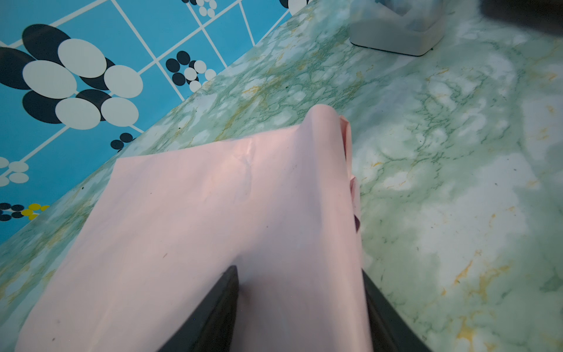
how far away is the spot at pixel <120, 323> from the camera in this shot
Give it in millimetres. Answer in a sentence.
The depth of the spot at pixel <120, 323> is 103 mm.

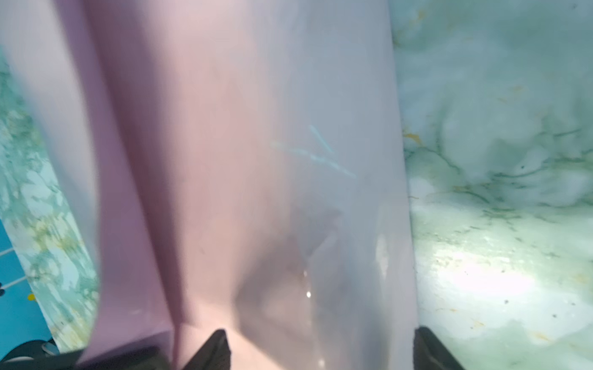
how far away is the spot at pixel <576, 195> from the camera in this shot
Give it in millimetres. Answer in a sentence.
The depth of the spot at pixel <576, 195> is 98 mm.

